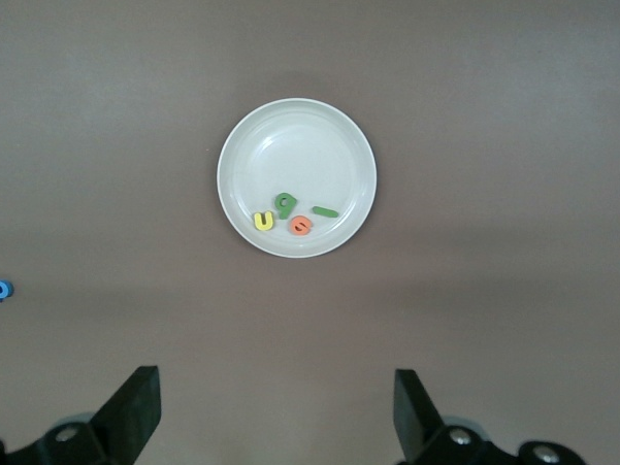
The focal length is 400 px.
In the actual world, the surface at (210, 202) is how far from the beige plate @ (253, 128)? (in millimetres) A rough figure will do.
Answer:
112
Which one is deeper in the image, the surface at (46, 74) or the surface at (300, 426)?
Answer:
surface at (300, 426)
How far from the camera would you say the beige plate @ (253, 128) is? (in millimetres) A rough figure will do.
Answer:
497
How much distance separates the camera from the surface at (214, 72)? (in millimetres) A rough figure will do.
Answer:
490
